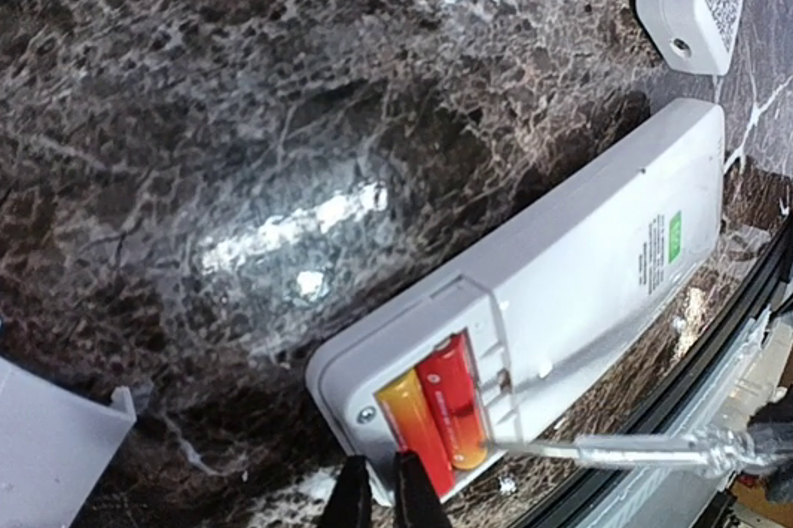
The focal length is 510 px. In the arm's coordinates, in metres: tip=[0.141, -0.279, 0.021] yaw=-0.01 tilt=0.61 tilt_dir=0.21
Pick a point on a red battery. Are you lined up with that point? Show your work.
Red battery: pixel (445, 372)
Going straight down, the gripper lands at: (353, 443)
Error right in the image ≈ 0.012 m
Error up in the image ≈ 0.023 m
Image right, in the arm's axes = (cos(yaw), sin(yaw)) = (cos(-0.01), sin(-0.01)) = (1.000, -0.010)
Image up, in the arm's axes = (-sin(yaw), cos(yaw)) = (0.010, 1.000)
Move = error right × image right + error up × image up = 0.012 × (1.000, -0.010) + 0.023 × (0.010, 1.000) = (0.012, 0.023) m
New position = tip + move = (0.141, -0.279) + (0.012, 0.023) = (0.153, -0.256) m
Distance to move = √(0.012² + 0.023²) = 0.026 m
Lined up (within 0.02 m)? 0.026 ≥ 0.02, so no
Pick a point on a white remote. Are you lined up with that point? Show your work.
White remote: pixel (689, 0)
Going straight down, the gripper lands at: (353, 443)
Error right in the image ≈ 0.089 m
Error up in the image ≈ 0.095 m
Image right, in the arm's axes = (cos(yaw), sin(yaw)) = (cos(-0.01), sin(-0.01)) = (1.000, -0.010)
Image up, in the arm's axes = (-sin(yaw), cos(yaw)) = (0.010, 1.000)
Move = error right × image right + error up × image up = 0.089 × (1.000, -0.010) + 0.095 × (0.010, 1.000) = (0.090, 0.094) m
New position = tip + move = (0.141, -0.279) + (0.090, 0.094) = (0.231, -0.185) m
Distance to move = √(0.090² + 0.094²) = 0.130 m
Lined up (within 0.02 m)? 0.130 ≥ 0.02, so no
